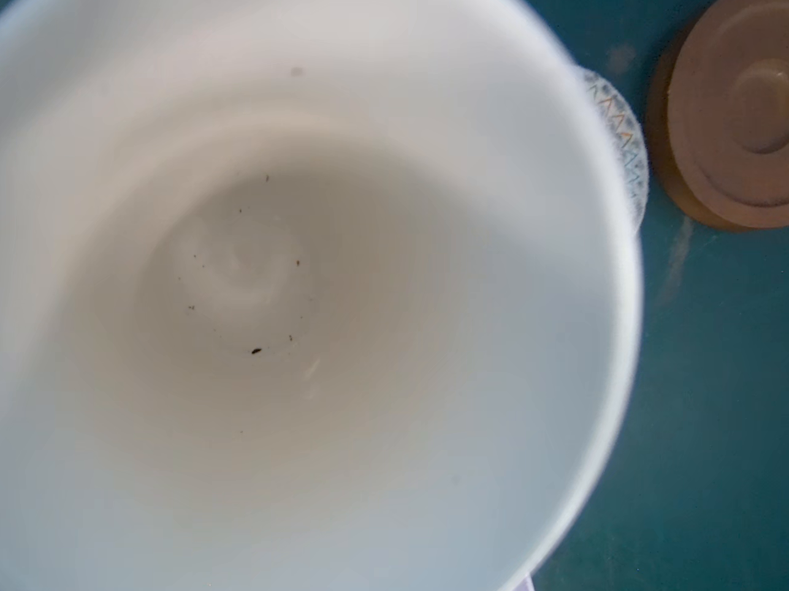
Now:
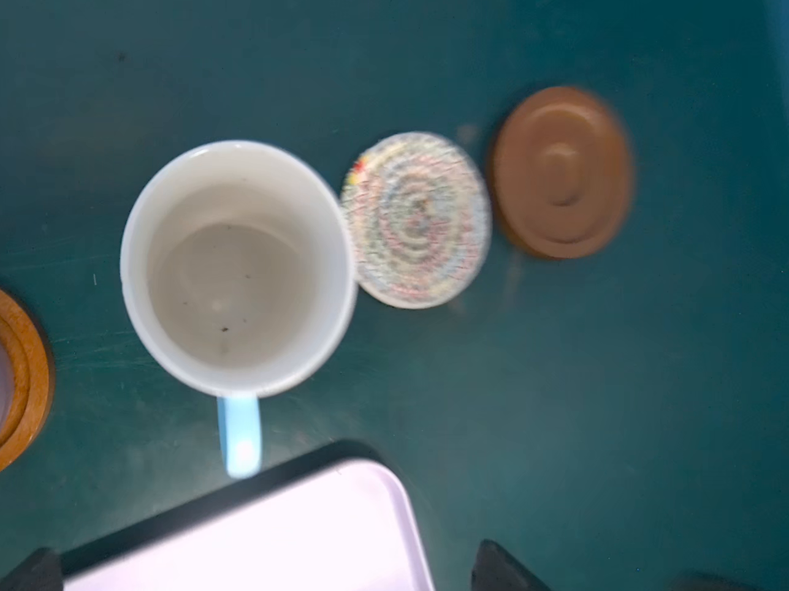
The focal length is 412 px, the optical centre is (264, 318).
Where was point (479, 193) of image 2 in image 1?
[636, 142]
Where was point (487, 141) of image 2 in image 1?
[651, 67]
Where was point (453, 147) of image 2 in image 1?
[601, 81]
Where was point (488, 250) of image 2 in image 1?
[643, 221]
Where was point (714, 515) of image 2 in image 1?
out of view
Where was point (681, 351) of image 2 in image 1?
out of view
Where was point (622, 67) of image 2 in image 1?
out of view
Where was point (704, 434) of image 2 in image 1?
out of view
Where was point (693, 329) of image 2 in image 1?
out of view
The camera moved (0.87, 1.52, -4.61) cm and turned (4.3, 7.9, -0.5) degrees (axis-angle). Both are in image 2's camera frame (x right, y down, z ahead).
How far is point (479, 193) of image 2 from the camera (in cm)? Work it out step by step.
Match in image 1: (636, 142)
Lens distortion: small, but non-square pixels can throw off triangulation
Depth by eye ≈ 27.4 cm
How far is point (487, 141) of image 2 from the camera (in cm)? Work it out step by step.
Match in image 1: (651, 67)
Lens distortion: small, but non-square pixels can throw off triangulation
Depth by eye ≈ 28.1 cm
